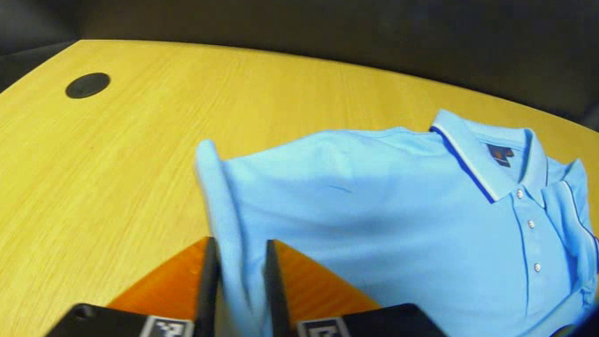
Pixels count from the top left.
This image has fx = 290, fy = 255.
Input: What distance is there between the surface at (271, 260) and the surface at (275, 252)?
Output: 7 millimetres
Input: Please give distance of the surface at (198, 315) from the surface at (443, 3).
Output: 359 millimetres
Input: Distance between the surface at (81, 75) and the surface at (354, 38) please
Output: 313 millimetres
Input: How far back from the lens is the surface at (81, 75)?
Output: 222 millimetres
